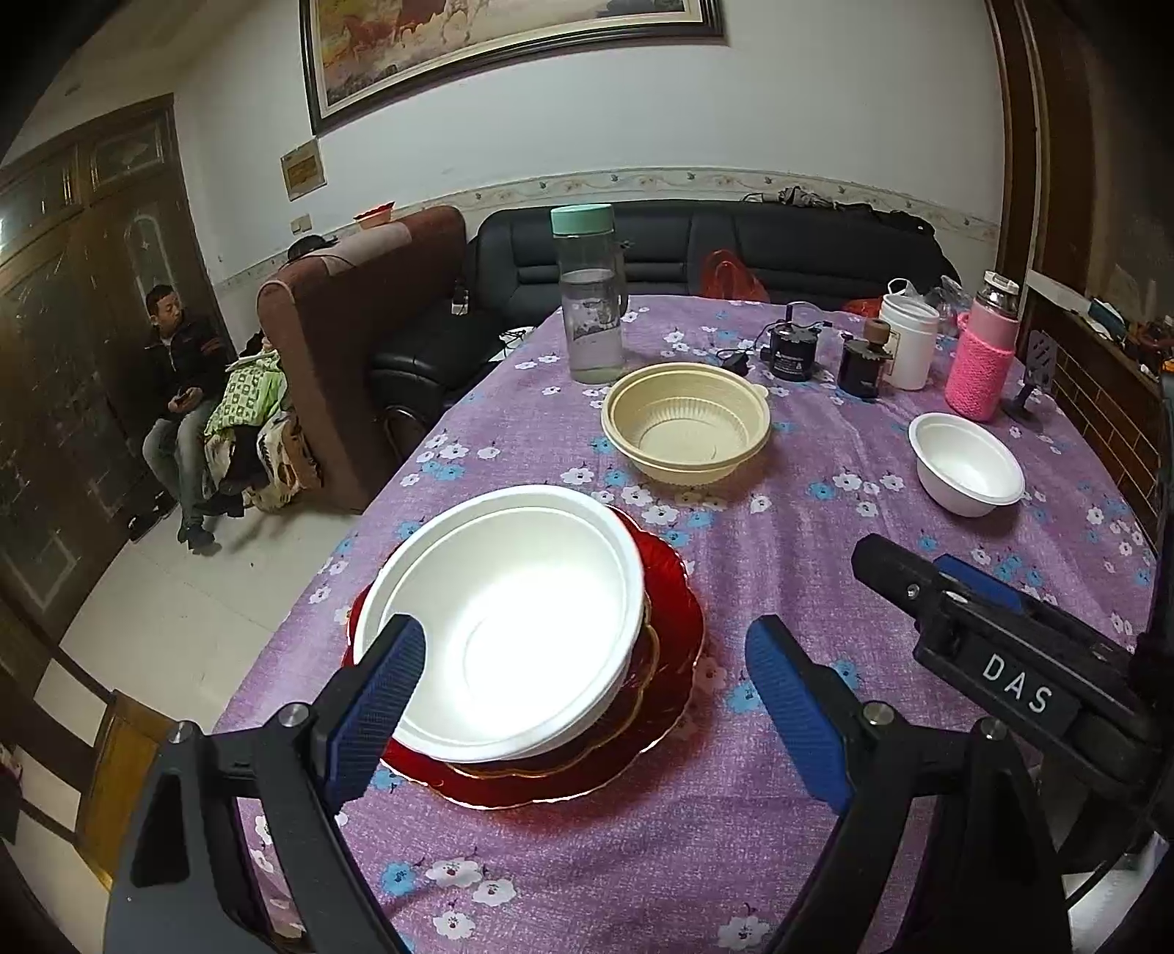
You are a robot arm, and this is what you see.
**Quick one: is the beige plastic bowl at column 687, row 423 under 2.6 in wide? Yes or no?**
No.

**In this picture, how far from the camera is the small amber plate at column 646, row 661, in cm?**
23.0 cm.

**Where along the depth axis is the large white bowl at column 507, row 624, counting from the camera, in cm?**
25.6 cm.

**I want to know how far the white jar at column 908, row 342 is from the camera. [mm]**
430 mm.

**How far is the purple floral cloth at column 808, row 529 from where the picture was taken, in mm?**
324 mm.

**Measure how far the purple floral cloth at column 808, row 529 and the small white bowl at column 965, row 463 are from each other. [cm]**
22.2 cm.

